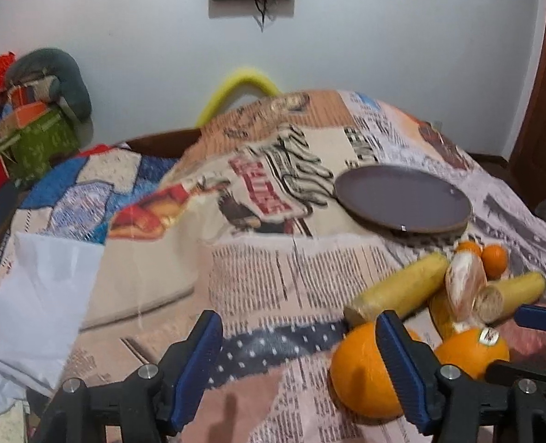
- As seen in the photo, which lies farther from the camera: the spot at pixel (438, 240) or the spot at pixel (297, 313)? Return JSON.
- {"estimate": "spot at pixel (438, 240)"}
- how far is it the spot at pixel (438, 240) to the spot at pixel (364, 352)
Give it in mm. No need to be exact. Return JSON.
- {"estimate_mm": 218}
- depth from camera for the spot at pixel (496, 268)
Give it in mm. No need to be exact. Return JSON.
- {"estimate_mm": 234}
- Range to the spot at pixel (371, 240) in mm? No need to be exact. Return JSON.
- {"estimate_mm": 292}
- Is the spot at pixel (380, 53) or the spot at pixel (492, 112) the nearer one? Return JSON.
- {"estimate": "spot at pixel (380, 53)"}
